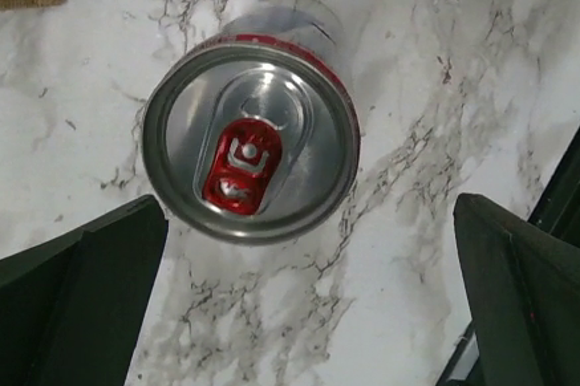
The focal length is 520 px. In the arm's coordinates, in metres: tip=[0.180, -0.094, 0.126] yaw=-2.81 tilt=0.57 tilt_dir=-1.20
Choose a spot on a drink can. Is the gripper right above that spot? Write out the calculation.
Drink can: at (251, 141)
Spot straight below the gripper: (308, 206)
Offset right in the image ≈ -0.012 m
Offset up in the image ≈ 0.026 m
Image right, in the arm's axes = (cos(yaw), sin(yaw)) = (cos(-2.81), sin(-2.81)) = (-0.946, -0.326)
Image up, in the arm's axes = (-sin(yaw), cos(yaw)) = (0.326, -0.946)
Move = offset right × image right + offset up × image up = -0.012 × (-0.946, -0.326) + 0.026 × (0.326, -0.946) = (0.020, -0.021) m
New position = tip + move = (0.180, -0.094) + (0.020, -0.021) = (0.200, -0.115) m
Distance to move = √(0.020² + (-0.021)²) = 0.029 m
Lined up (within 0.02 m)? 0.029 ≥ 0.02, so no
